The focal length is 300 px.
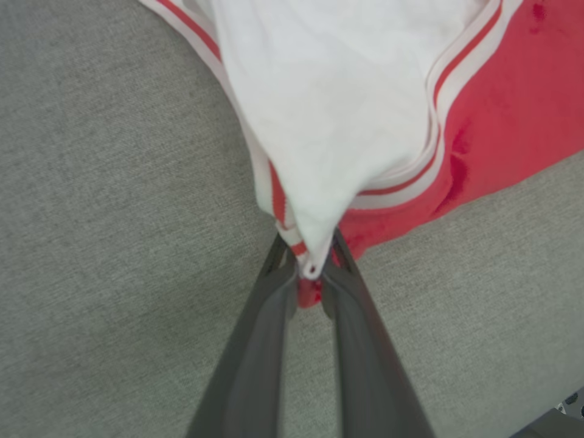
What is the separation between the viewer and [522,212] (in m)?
0.144

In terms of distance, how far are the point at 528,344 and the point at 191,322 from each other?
0.178 metres

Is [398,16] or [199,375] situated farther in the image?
[199,375]

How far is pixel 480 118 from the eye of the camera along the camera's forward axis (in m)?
0.128

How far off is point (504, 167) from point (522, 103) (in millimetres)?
32

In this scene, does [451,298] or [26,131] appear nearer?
[26,131]

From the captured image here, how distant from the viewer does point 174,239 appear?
0.126m

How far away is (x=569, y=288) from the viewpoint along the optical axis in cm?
15.6

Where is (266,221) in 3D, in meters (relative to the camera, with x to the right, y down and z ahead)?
(-0.011, 0.001, 0.129)

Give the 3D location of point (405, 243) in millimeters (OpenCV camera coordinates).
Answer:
(53, 11, 138)

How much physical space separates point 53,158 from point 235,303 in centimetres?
9.6

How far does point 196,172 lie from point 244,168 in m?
0.020

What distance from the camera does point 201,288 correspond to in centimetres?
12.9

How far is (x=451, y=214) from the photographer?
13.9 centimetres

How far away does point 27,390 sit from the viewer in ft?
0.414

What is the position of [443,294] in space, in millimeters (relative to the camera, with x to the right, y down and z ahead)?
(74, 37, 144)

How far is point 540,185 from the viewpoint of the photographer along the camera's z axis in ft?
0.472

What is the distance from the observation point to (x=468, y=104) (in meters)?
0.126

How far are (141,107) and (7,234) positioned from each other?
7.6 centimetres

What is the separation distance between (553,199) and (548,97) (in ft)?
0.169
